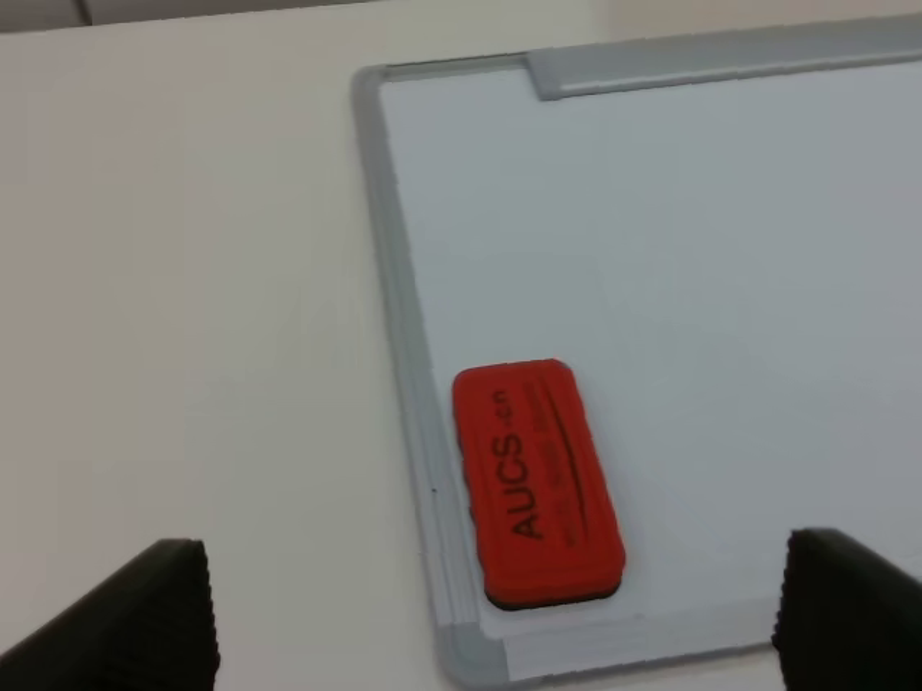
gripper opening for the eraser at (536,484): 5.8 cm
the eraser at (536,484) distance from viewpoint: 37.4 cm
